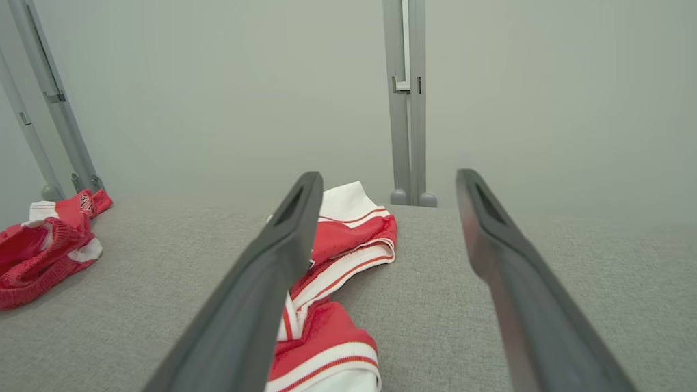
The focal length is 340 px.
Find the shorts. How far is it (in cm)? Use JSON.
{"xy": [22, 257], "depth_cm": 34.6}
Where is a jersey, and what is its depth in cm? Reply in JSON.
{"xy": [349, 237], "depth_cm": 34.7}
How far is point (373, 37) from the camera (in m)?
0.695
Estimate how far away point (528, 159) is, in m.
0.694
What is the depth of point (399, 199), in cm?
80.9
